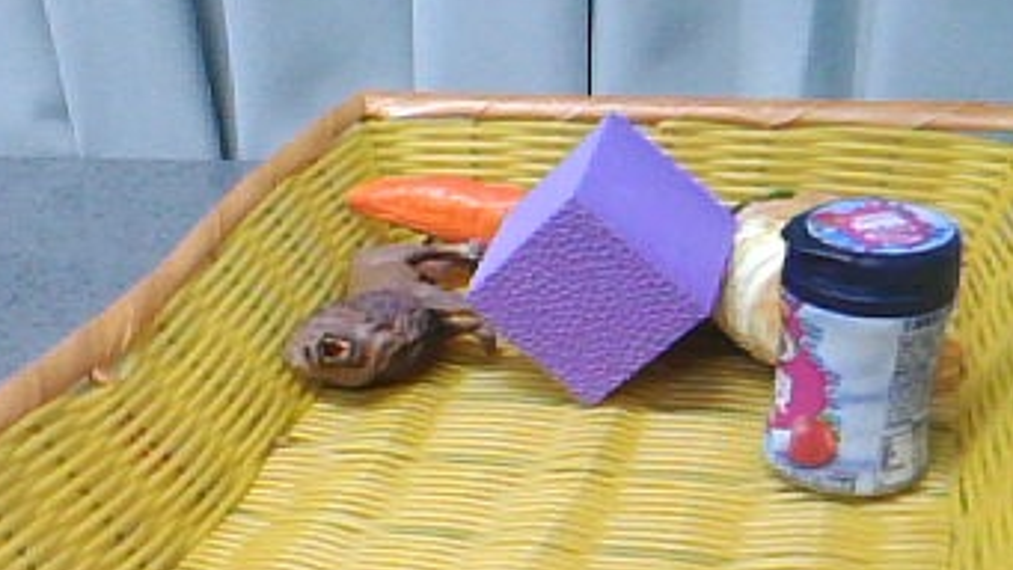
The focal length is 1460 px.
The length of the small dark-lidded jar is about 9 cm.
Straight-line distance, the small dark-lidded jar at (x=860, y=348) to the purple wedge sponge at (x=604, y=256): 9 cm.
